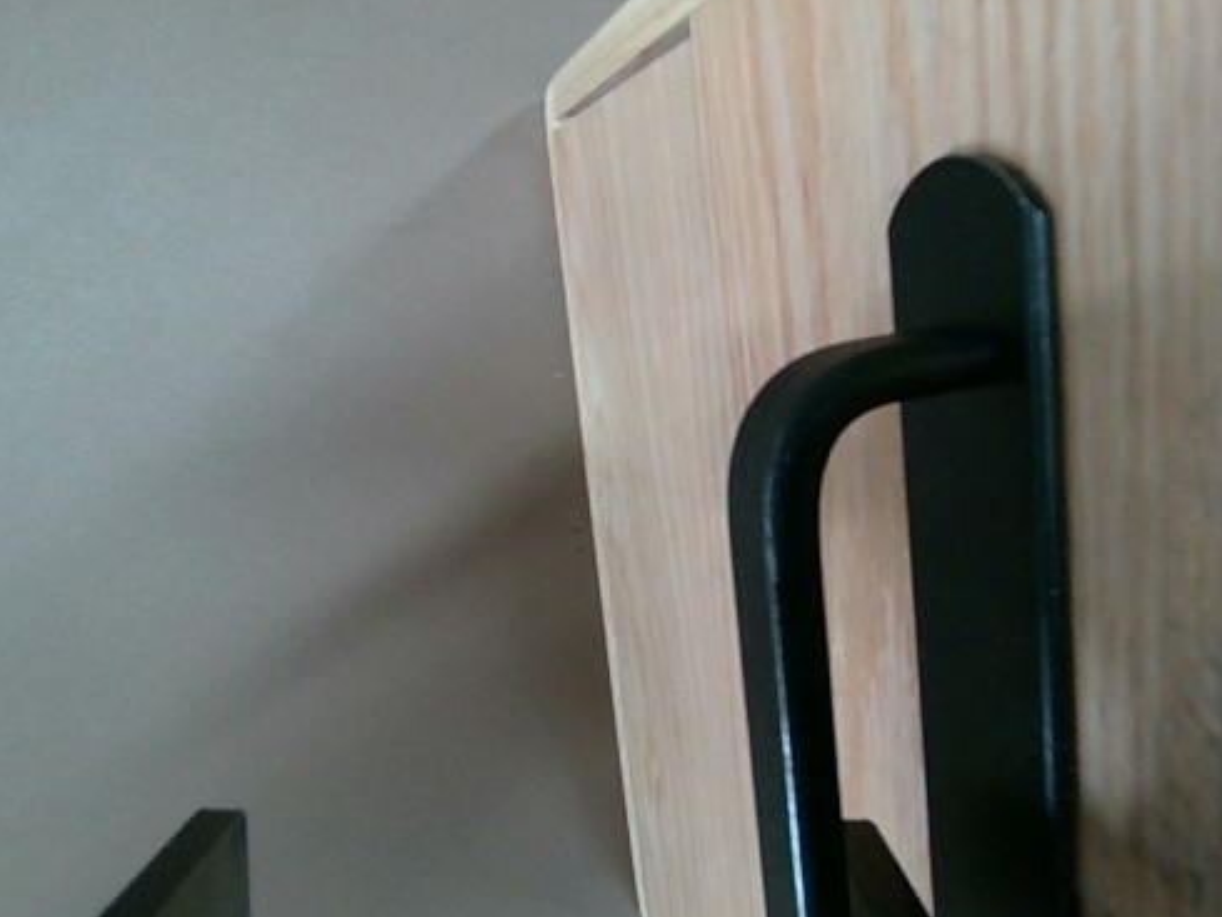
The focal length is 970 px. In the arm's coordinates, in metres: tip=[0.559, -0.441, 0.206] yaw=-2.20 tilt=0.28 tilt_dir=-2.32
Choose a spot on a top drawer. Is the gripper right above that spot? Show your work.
Top drawer: at (1215, 183)
Going straight down, the gripper lands at: (408, 514)
Gap right in the picture ≈ 0.058 m
Gap up in the picture ≈ 0.093 m
Picture right, in the arm's axes = (cos(yaw), sin(yaw)) = (cos(-2.20), sin(-2.20)) = (-0.589, -0.808)
Picture up, in the arm's axes = (-sin(yaw), cos(yaw)) = (0.808, -0.589)
Move = gap right × picture right + gap up × picture up = 0.058 × (-0.589, -0.808) + 0.093 × (0.808, -0.589) = (0.041, -0.102) m
Goal = tip + move = (0.559, -0.441) + (0.041, -0.102) = (0.600, -0.543) m
Distance to move = √(0.041² + (-0.102)²) = 0.110 m
Lined up (within 0.02 m)? 0.110 ≥ 0.02, so no
